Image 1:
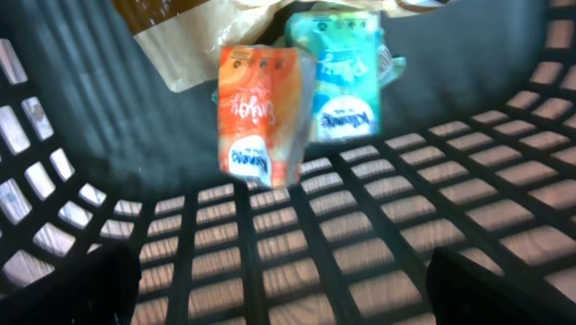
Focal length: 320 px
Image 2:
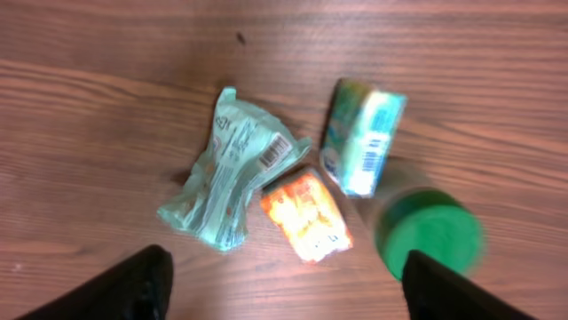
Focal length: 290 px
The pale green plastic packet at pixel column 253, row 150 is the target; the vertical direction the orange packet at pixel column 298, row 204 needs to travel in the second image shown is up.
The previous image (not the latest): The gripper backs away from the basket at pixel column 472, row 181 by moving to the left.
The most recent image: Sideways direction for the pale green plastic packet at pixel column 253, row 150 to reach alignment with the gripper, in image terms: right.
